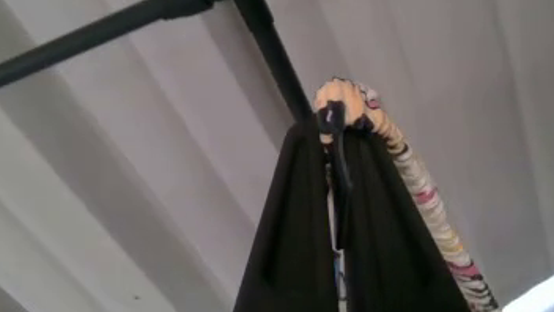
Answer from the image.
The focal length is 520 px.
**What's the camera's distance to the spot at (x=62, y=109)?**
0.906 meters

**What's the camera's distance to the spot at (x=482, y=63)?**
0.837 meters

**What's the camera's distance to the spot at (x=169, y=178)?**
1.017 meters

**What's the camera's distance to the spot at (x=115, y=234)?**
1.089 meters

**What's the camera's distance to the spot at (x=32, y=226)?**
1.052 meters

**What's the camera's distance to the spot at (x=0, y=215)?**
1.046 meters

